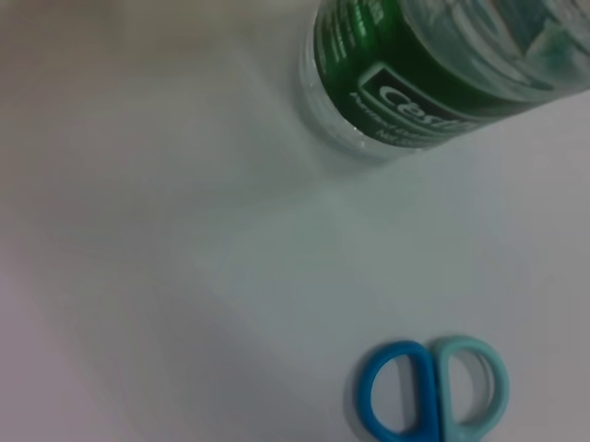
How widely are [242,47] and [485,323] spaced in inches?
5.03

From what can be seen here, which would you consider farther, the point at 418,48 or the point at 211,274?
the point at 211,274

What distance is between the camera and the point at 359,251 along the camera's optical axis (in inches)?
7.59

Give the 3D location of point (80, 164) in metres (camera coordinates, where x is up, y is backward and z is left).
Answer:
(0.018, -0.175, 0.064)

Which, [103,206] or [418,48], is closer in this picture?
[418,48]

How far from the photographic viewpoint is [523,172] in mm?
208

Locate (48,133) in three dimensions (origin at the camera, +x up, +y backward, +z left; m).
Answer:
(0.028, -0.173, 0.074)

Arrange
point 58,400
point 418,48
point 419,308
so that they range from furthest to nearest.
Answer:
point 419,308, point 58,400, point 418,48

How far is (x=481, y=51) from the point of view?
0.103 metres

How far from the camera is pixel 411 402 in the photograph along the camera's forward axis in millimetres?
194

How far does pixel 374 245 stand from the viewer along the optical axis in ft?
0.636

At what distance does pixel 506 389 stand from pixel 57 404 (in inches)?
5.80

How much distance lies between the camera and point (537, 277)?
0.207 metres

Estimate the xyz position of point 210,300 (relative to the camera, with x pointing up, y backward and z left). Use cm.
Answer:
(-2.5, -18.1, 2.5)

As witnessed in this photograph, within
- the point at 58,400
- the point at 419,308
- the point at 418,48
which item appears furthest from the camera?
the point at 419,308

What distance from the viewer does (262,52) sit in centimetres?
18.9

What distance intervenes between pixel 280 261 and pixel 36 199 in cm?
7.8

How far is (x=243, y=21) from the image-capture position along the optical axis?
0.618 feet

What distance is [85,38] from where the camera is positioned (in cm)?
17.7

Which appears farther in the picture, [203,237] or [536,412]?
[536,412]

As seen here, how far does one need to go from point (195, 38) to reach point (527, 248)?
0.138 m

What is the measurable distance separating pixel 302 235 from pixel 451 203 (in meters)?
0.056
